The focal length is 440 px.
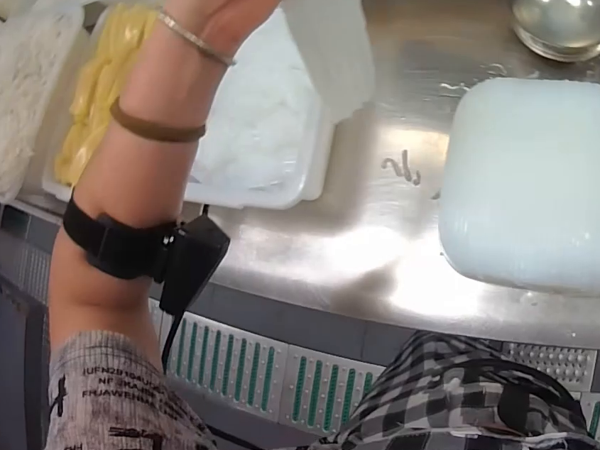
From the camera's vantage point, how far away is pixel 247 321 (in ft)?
4.784

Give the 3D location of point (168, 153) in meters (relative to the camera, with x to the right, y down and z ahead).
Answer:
(-0.080, -0.040, 0.251)

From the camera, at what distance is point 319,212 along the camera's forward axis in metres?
0.628

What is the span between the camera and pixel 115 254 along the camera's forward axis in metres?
0.258

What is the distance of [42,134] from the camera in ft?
2.275

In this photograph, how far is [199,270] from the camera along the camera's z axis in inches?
11.39

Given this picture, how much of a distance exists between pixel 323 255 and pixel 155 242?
35.9cm

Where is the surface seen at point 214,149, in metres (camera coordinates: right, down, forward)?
(-0.128, -0.106, 0.628)

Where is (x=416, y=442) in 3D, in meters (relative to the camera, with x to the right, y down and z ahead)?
(0.065, 0.138, 0.243)

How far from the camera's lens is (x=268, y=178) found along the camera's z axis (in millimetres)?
618

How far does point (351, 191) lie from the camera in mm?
612

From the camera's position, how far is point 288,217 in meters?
0.643

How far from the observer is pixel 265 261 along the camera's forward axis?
640mm
